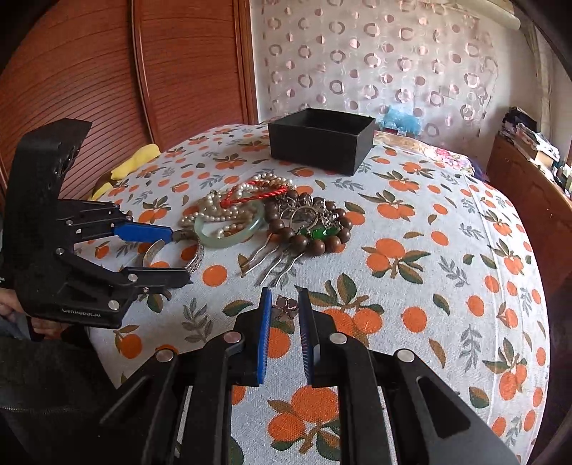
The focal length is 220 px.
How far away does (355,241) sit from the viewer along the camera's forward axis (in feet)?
0.617

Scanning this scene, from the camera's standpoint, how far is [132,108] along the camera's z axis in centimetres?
64.1

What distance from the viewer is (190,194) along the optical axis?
263 mm

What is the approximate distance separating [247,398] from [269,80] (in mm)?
2526

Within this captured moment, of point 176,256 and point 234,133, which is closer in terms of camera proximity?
point 176,256

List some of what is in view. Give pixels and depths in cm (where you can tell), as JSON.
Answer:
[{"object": "round table", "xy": [447, 286], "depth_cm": 14.5}, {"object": "small metal brooch", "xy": [284, 308]}]

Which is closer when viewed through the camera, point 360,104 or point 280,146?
point 280,146

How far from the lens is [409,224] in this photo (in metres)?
0.201

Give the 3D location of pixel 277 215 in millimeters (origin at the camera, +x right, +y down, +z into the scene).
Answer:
(-7, -23, 200)

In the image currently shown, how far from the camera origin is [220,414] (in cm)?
4.4

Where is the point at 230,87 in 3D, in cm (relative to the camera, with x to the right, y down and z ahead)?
(-33.2, -93.2, 106.6)

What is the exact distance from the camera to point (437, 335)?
119 mm

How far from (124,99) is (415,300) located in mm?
1087

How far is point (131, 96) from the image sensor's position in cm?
60.2

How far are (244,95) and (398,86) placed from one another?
4.527ft

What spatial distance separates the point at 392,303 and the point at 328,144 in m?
0.201

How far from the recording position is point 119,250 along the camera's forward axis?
7.80 inches

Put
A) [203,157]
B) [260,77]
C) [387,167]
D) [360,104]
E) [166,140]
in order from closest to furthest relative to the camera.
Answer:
[387,167], [203,157], [166,140], [360,104], [260,77]
